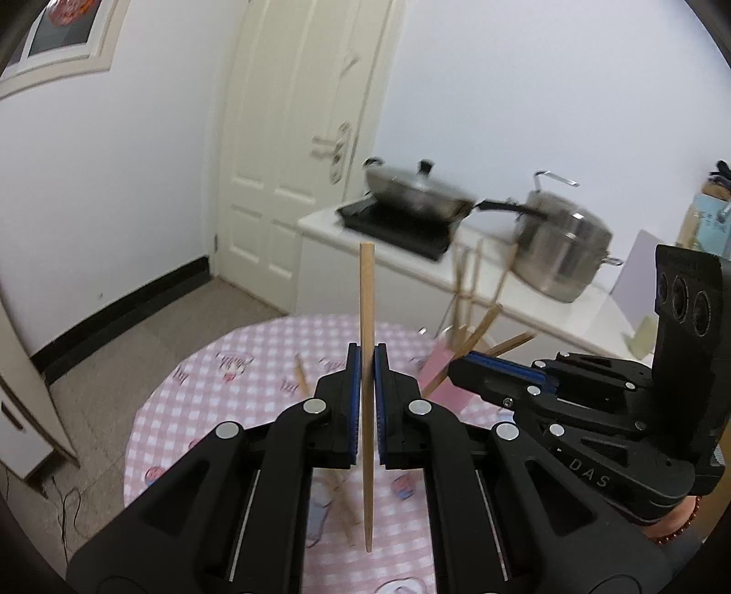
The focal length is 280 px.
**I wonder if the upright chopstick located at (367, 302) is further away from the camera than the round pink checked bench located at (238, 411). Reply YES or NO.**
NO.

**Say the depth of the surface at (559, 133). Round it.**
Roughly 70 cm.

**Between the round pink checked bench located at (238, 411) and the upright chopstick located at (367, 302), what's the distance? Round it.**
Roughly 28 cm.

**Camera-wise, the surface at (395, 478) or the surface at (366, 163), which is closer?**
The surface at (395, 478).

**Distance of the surface at (312, 134) from the lens? Round it.**
Roughly 106 cm.

